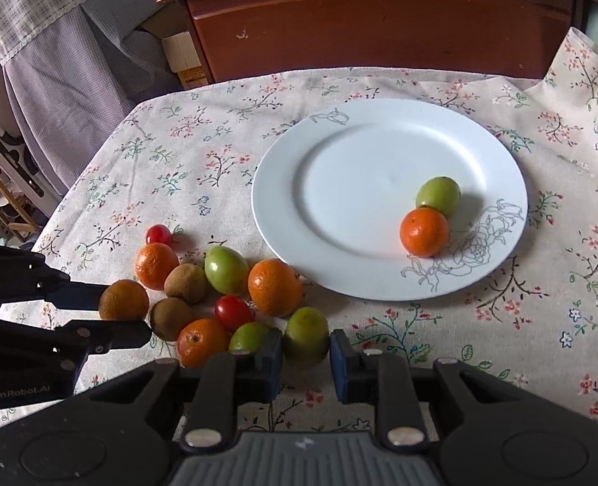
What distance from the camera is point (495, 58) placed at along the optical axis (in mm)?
287

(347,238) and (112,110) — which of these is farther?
(112,110)

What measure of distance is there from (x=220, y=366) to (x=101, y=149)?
1.349 ft

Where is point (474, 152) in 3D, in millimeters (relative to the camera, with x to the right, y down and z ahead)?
(139, -73, 243)

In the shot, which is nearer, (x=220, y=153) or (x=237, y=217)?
(x=237, y=217)

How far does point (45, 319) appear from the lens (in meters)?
0.235

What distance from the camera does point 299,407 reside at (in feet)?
0.543

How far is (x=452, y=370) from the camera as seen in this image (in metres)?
0.080

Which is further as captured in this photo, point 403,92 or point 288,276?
point 403,92

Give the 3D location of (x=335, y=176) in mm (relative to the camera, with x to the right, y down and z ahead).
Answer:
(28, -51, 260)

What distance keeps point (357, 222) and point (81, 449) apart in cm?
20.7

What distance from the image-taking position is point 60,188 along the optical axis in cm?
68.4

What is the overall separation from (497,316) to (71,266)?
341mm

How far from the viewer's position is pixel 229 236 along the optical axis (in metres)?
0.249

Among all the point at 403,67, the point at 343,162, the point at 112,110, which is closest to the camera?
the point at 343,162

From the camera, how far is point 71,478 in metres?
0.037

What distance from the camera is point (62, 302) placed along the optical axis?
0.177 m

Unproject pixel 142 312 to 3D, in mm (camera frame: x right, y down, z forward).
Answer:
(-96, 42, 192)

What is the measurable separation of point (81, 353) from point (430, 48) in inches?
15.63

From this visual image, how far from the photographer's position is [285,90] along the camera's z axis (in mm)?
355

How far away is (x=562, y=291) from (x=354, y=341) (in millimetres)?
137

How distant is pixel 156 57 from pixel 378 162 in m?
0.480

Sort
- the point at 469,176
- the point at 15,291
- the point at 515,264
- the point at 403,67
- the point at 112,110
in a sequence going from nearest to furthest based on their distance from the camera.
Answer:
the point at 15,291 → the point at 515,264 → the point at 469,176 → the point at 403,67 → the point at 112,110
